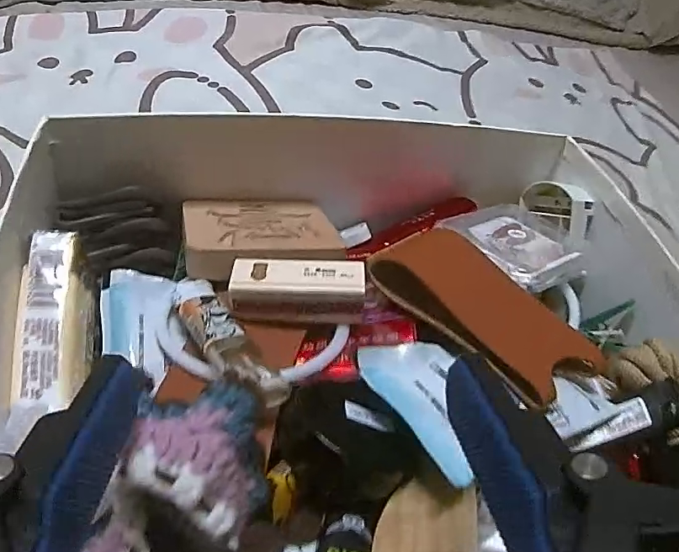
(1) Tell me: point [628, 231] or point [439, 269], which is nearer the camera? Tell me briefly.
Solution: point [439, 269]
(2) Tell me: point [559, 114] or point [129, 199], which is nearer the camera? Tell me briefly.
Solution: point [129, 199]
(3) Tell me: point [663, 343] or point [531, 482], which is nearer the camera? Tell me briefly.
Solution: point [531, 482]
